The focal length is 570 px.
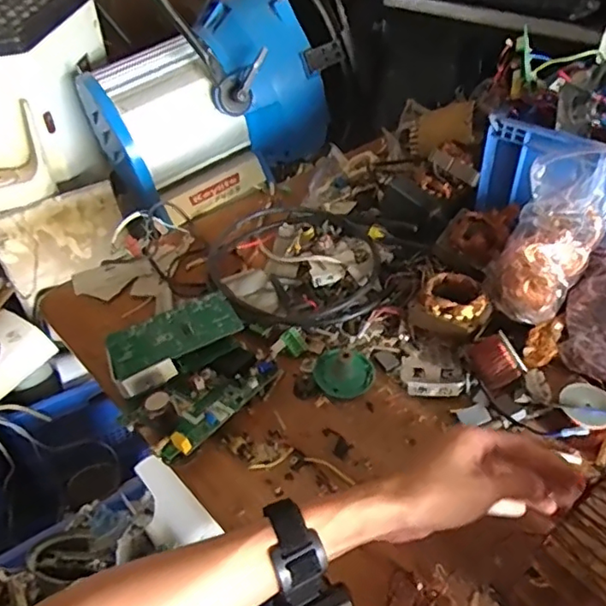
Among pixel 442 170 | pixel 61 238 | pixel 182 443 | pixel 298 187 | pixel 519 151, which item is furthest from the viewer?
pixel 61 238

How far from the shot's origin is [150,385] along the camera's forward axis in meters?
0.625

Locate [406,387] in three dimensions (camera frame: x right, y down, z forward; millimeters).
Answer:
(114, 93, 634)

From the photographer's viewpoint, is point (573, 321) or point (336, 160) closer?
point (573, 321)

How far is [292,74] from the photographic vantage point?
1.121 metres

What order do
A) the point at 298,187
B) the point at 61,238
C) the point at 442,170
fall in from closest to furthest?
the point at 442,170
the point at 298,187
the point at 61,238

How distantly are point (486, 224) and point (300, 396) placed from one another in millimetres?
337

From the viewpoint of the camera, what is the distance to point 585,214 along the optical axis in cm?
62.9

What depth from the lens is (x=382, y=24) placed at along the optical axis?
1221mm

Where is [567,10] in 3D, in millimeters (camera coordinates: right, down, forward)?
(466, -515, 1010)

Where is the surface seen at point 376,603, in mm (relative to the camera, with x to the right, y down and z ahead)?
(59, 243, 464)

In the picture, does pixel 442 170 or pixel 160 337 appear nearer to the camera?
pixel 160 337

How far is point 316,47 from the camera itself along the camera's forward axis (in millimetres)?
1097

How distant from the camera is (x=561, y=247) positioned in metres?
0.620

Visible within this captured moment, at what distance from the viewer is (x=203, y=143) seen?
3.826 feet

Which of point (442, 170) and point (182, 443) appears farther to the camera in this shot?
point (442, 170)

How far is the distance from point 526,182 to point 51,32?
89.7cm

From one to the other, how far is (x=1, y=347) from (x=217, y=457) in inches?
27.02

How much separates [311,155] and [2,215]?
2.167 ft

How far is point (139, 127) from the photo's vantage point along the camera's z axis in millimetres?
1097

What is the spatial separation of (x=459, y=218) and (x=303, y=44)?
21.61 inches

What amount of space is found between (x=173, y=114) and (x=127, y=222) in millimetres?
379

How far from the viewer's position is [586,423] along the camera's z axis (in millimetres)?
543
